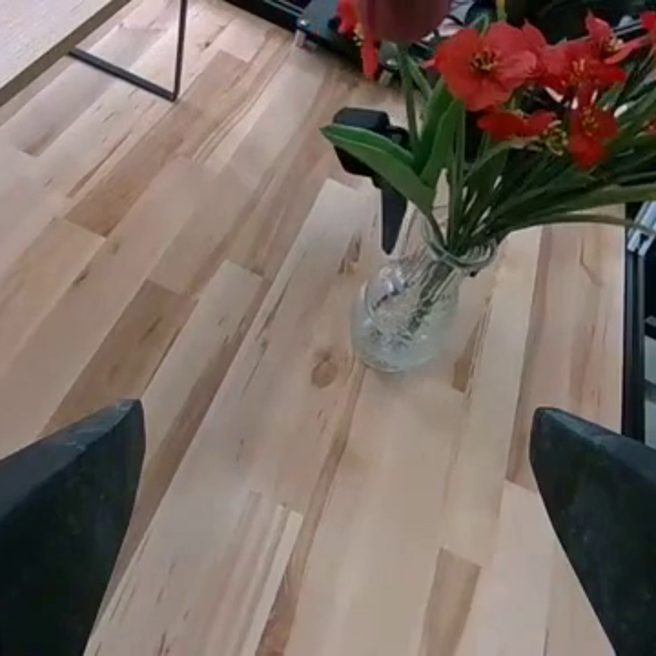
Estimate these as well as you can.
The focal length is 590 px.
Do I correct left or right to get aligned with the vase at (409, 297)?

Right.

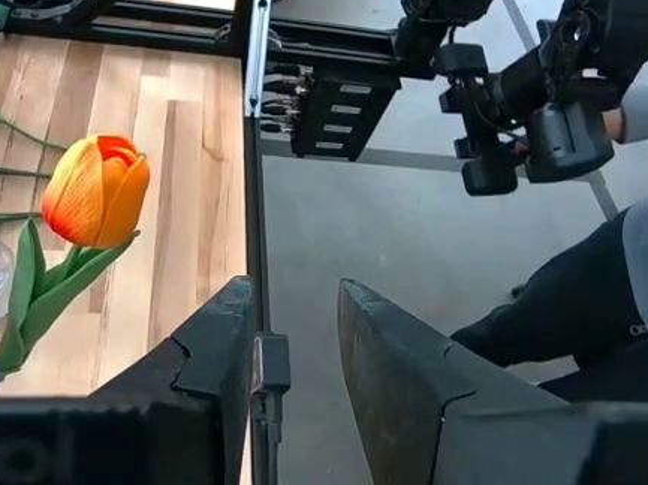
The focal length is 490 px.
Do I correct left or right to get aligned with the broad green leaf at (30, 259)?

Left.

